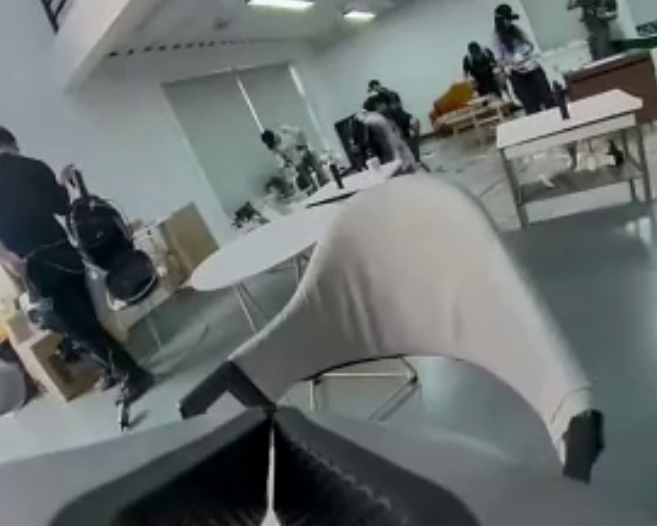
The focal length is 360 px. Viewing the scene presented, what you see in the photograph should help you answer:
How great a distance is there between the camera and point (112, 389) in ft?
6.679

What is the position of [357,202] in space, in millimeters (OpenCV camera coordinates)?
(44, -91, 547)

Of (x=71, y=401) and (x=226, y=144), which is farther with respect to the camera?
(x=226, y=144)

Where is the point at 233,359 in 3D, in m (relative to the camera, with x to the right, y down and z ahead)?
(-0.146, 0.154, 0.557)

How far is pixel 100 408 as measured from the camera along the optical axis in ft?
6.113

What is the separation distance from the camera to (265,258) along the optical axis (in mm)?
884

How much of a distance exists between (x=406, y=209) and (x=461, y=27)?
6.076 m

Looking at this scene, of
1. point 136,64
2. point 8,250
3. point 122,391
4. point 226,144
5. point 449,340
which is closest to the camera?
point 449,340

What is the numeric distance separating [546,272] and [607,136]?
860 millimetres

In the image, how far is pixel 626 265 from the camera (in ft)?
4.198

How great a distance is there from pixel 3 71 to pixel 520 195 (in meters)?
4.232

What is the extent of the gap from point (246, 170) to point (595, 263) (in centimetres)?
428.6

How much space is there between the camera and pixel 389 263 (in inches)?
21.26

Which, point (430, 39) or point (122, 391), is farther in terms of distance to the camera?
point (430, 39)

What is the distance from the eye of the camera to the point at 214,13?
11.366ft

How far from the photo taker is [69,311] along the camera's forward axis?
1.636 m

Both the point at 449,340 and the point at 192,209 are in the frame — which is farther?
the point at 192,209

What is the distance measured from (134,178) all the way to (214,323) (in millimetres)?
2024

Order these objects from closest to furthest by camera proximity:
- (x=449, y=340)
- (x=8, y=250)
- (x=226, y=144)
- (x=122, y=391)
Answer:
(x=449, y=340), (x=8, y=250), (x=122, y=391), (x=226, y=144)

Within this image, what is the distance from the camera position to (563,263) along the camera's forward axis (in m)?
1.493

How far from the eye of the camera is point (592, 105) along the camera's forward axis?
1.504 meters

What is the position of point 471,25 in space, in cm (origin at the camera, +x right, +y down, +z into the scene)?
(232.2, -364.1, 492.8)

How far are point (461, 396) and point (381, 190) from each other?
85.2cm
